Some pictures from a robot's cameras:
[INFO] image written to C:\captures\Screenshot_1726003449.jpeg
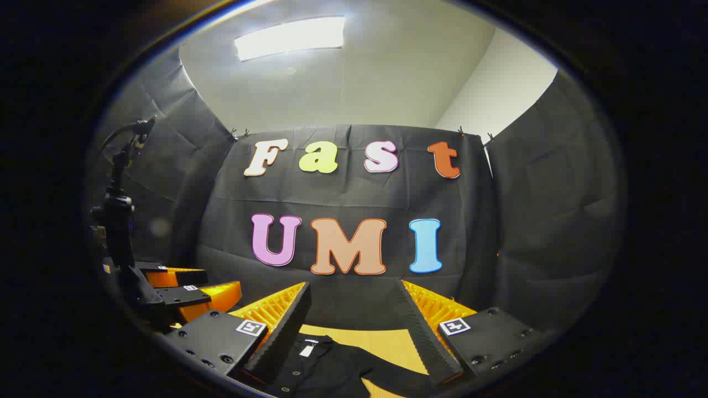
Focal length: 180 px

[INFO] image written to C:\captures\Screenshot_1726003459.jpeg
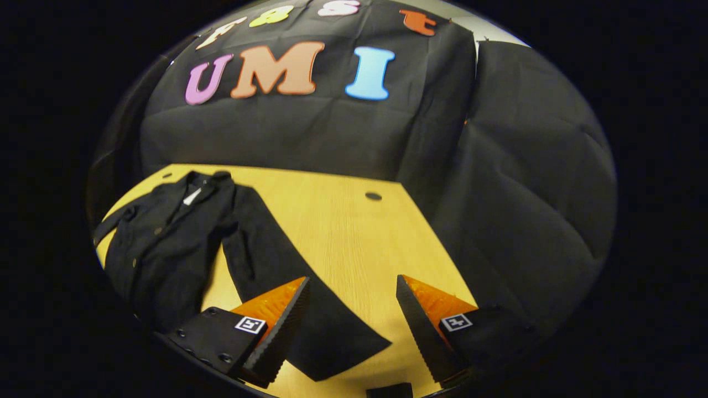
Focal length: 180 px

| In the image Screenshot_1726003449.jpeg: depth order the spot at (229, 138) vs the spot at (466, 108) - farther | spot at (466, 108) |
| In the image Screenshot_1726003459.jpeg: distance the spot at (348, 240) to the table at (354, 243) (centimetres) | 1.3 |
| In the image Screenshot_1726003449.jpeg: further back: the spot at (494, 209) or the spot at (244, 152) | spot at (244, 152) |
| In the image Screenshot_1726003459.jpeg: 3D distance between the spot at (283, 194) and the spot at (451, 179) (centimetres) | 76.1 |
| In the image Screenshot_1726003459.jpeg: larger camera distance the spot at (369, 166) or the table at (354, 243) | spot at (369, 166) |
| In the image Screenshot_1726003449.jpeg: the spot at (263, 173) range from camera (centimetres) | 101.4 |
